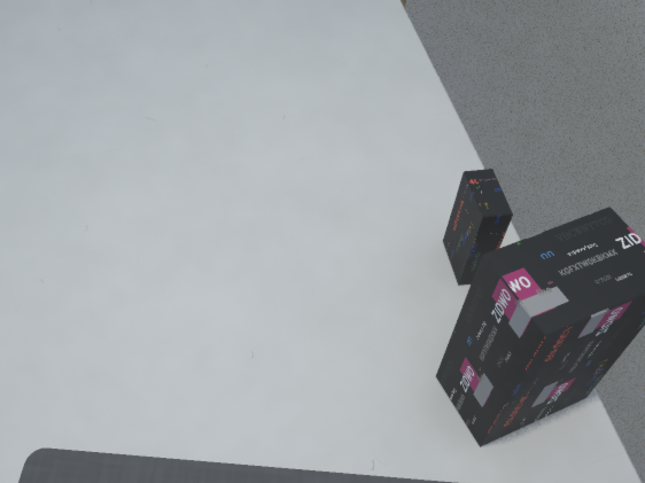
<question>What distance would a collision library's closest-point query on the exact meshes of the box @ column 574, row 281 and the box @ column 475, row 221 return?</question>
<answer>About 0.047 m.</answer>
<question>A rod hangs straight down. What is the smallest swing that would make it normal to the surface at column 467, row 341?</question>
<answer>About 90°.</answer>
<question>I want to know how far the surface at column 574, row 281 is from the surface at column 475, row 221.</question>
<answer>About 0.112 m.</answer>
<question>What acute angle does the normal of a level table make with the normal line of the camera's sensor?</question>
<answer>About 38°.</answer>
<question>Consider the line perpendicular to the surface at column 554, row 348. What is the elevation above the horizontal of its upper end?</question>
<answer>About 0°.</answer>
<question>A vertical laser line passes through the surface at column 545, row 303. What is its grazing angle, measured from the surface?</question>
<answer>About 90°.</answer>
